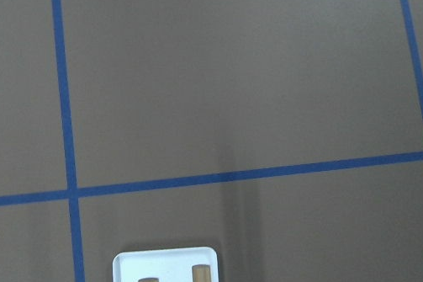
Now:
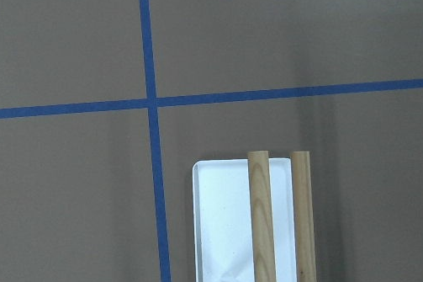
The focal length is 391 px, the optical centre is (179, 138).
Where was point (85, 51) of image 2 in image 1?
[4, 142]
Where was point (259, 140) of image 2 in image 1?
[183, 228]
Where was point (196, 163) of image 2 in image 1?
[117, 256]
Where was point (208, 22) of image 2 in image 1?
[131, 108]
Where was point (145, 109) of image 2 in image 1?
[66, 201]
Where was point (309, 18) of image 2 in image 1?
[233, 102]
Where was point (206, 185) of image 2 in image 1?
[128, 277]
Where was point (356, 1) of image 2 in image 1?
[280, 82]
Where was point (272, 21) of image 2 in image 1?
[195, 105]
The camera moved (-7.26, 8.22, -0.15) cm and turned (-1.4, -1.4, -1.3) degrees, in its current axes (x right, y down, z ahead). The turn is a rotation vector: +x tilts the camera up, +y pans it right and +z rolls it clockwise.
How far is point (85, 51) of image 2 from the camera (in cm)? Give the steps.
In image 1: (4, 142)
Lens distortion: small
Corrected for the turn = (4, 142) rotated by (1.4, 1.4, 1.3) degrees = (15, 129)
Shift in y = 129 - 51 = 78 px
Pixels from centre = 129 - 138 = -9 px
Depth = (focal length · move down - pixels from centre · move ahead) / shift = (391 · 8.22 - (-9) · (-0.15)) / 78 = (3214.02 - 1.35) / 78 = 3212.67 / 78 = 41.2 cm
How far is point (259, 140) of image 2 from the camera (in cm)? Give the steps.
In image 1: (183, 228)
Lens distortion: small
Corrected for the turn = (183, 228) rotated by (1.4, 1.4, 1.3) degrees = (191, 218)
Shift in y = 218 - 140 = 78 px
Pixels from centre = 218 - 138 = 80 px
Depth = (focal length · move down - pixels from centre · move ahead) / shift = (391 · 8.22 - 80 · (-0.15)) / 78 = (3214.02 - (-12)) / 78 = 3226.02 / 78 = 41.4 cm
